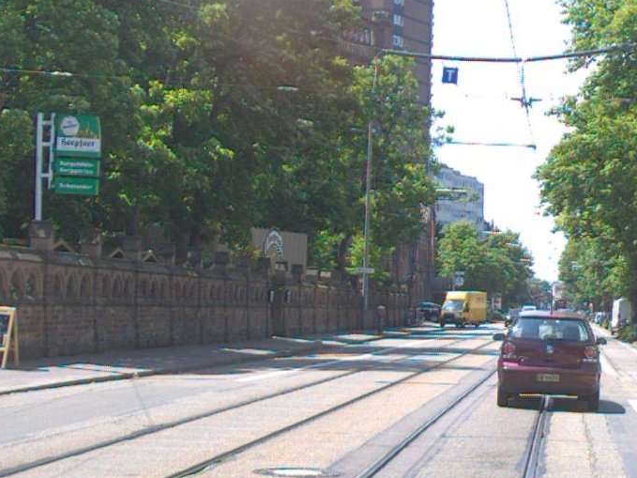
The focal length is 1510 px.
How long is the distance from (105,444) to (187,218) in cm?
4144

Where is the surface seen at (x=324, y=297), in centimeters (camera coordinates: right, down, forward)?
(31, 258, 7134)

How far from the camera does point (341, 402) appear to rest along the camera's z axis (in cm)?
2414

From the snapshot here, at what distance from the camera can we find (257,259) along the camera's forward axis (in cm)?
5904

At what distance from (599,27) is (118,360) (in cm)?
1743

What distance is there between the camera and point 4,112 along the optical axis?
3784cm

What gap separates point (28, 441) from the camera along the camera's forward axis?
16.4 meters

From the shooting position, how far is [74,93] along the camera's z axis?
3648 centimetres

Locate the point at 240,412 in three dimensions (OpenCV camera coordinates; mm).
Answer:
(-1059, 2288, 21275)

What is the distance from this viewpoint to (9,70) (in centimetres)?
3771

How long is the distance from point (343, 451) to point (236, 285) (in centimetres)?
3770

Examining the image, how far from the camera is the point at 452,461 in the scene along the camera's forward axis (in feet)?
49.3

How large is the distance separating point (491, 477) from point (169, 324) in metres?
31.3

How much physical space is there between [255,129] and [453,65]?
35.0 meters

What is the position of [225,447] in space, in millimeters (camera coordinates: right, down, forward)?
(-960, 2086, 16126)

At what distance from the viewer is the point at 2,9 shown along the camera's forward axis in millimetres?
37141

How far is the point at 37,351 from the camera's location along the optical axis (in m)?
33.7

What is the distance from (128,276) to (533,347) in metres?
19.6
